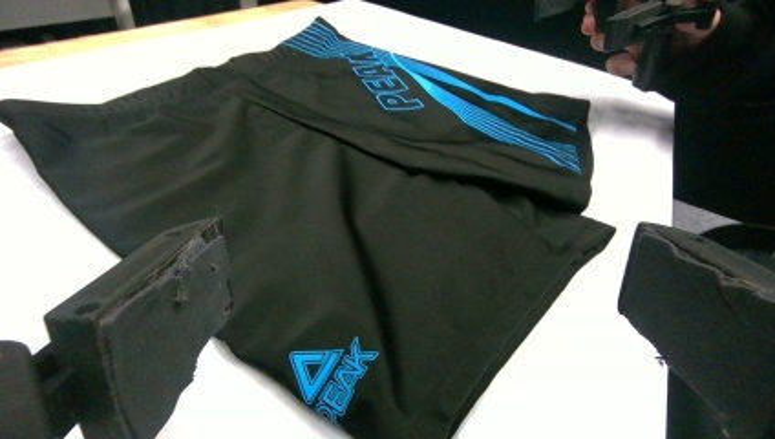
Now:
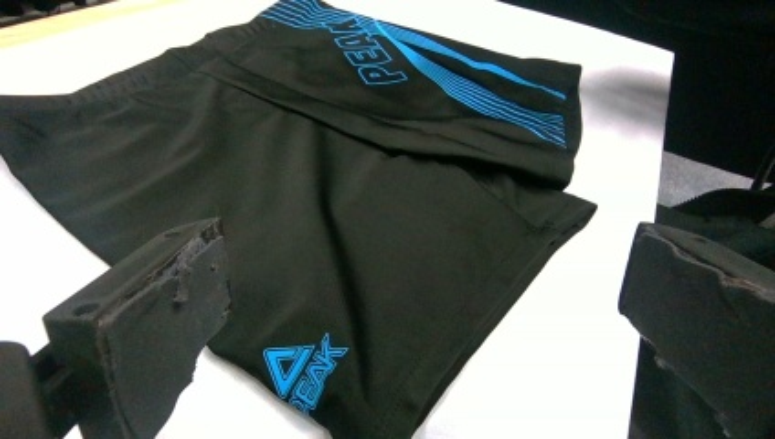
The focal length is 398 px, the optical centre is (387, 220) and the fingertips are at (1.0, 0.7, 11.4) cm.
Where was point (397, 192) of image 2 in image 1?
[419, 208]
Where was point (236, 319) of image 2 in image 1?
[261, 322]
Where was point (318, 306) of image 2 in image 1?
[346, 312]
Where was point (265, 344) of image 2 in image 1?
[292, 348]
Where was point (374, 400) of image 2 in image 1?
[406, 407]
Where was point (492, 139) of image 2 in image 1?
[510, 163]
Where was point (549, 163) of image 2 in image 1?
[566, 186]
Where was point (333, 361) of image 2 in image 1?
[363, 365]
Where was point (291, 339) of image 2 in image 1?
[319, 343]
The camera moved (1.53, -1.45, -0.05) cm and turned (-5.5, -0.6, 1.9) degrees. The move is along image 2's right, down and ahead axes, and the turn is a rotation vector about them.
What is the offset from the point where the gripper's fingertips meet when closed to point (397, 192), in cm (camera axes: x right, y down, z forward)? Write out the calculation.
In image 1: (419, 208)
Lens distortion: small
With the camera's turn undone = (419, 208) rotated by (5.5, 0.6, -1.9) degrees = (422, 168)
Parallax in x = 422 - 397 = 25 px
Pixels from centre = 422 - 387 = 35 px
Depth = (focal length · move right - pixels from centre · move ahead) / parallax = (398 · 1.53 - 35 · (-0.05)) / 25 = (608.94 - (-1.75)) / 25 = 610.69 / 25 = 24.4 cm
Right of the camera = (x - centre x) · depth / focal length = (397 - 387) · 24.4 / 398 = 0.6 cm
Down from the camera = (y - centre y) · depth / focal length = (192 - 220) · 24.4 / 398 = -1.7 cm
Offset = (right, down, depth) - fingertips = (0.6, -1.7, 24.4) - (1.0, 0.7, 11.4) = (-0.4, -2.4, 13.0) cm
If I closed now, would that point be between the fingertips? no
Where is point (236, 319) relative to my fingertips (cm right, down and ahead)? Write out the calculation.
In image 1: (261, 322)
Lens distortion: small
With the camera's turn undone = (261, 322) rotated by (5.5, 0.6, -1.9) degrees = (271, 286)
Parallax in x = 271 - 236 = 35 px
Pixels from centre = 271 - 387 = -116 px
Depth = (focal length · move right - pixels from centre · move ahead) / parallax = (398 · 1.53 - (-116) · (-0.05)) / 35 = (608.94 - 5.8) / 35 = 603.14 / 35 = 17.2 cm
Right of the camera = (x - centre x) · depth / focal length = (236 - 387) · 17.2 / 398 = -6.5 cm
Down from the camera = (y - centre y) · depth / focal length = (319 - 220) · 17.2 / 398 = 4.3 cm
Offset = (right, down, depth) - fingertips = (-6.5, 4.3, 17.2) - (1.0, 0.7, 11.4) = (-7.5, 3.6, 5.8) cm
If I closed now, would that point be between the fingertips? no
